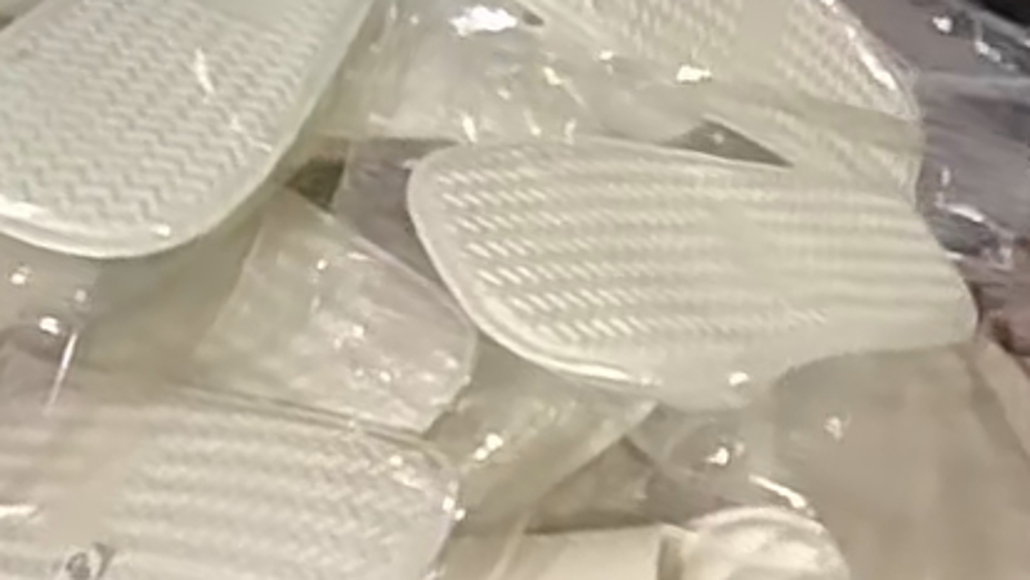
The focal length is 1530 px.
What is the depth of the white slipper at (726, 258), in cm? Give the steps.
Opposite edges: (410, 222), (974, 316)
True span parallel to the image plane ≈ 19.7 cm
Apparent span = √((974 - 410)² + (316 - 222)²) = 572 px
Distance = focal length · true span / apparent span = 1530 · 19.7 / 572 = 52.7 cm
